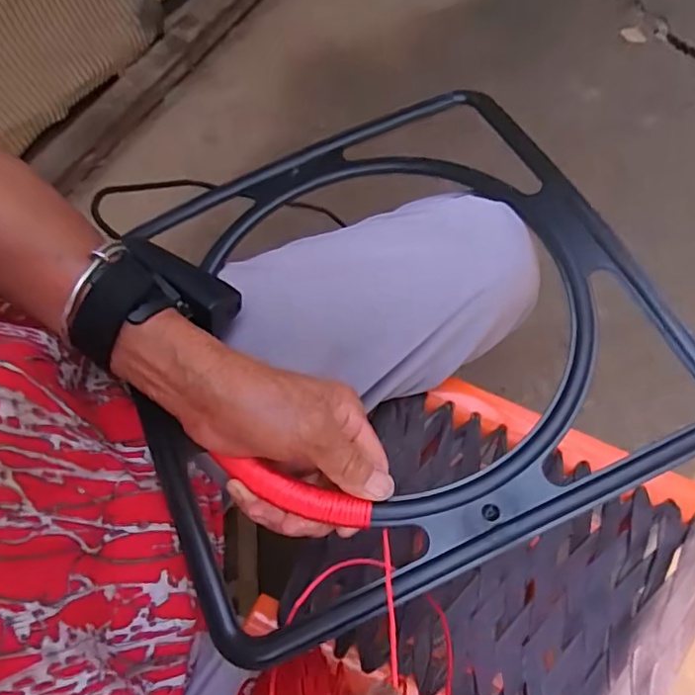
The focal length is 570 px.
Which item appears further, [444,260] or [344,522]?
[444,260]

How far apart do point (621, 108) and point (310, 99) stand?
0.505 m

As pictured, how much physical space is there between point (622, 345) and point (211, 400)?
687 millimetres

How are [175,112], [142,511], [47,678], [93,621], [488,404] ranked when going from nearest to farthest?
[47,678] < [93,621] < [142,511] < [488,404] < [175,112]

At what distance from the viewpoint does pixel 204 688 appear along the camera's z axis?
1.183 ft

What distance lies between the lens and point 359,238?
1.301 feet

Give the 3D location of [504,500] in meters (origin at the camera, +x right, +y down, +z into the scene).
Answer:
(0.086, 0.086, 0.306)

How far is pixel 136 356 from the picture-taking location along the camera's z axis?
1.007ft

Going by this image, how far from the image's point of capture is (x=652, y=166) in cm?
89.0

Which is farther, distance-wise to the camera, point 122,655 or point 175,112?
point 175,112

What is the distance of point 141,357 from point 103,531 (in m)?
0.098

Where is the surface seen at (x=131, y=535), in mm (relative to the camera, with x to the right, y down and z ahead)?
(-124, 110, 325)

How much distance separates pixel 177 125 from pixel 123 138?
90 millimetres

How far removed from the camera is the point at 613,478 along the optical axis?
1.004ft

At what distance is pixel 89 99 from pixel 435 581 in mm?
952

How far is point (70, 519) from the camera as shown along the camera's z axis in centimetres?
28.4

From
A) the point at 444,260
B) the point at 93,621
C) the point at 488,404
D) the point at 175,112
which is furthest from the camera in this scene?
the point at 175,112

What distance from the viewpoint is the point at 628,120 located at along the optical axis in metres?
0.906

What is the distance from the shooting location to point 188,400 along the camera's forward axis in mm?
303

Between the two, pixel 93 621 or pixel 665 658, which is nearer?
pixel 93 621

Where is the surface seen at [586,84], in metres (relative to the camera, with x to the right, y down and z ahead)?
(0.380, -0.411, 0.930)

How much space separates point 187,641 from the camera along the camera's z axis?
13.18 inches

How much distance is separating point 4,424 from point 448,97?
392 mm
